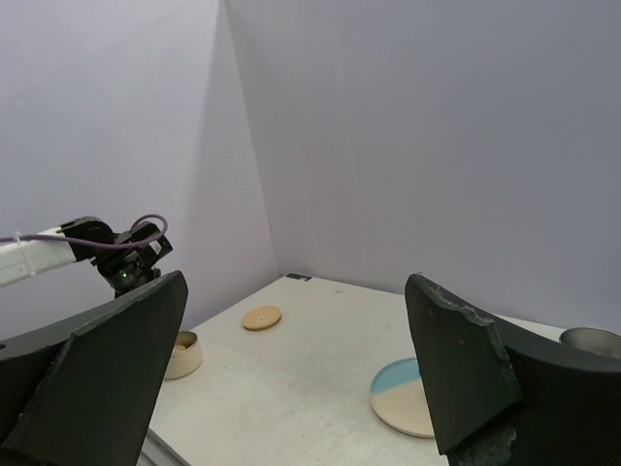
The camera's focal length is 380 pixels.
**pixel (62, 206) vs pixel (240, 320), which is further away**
pixel (240, 320)

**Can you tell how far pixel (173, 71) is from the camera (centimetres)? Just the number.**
106.3

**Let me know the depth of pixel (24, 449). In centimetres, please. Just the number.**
7.0

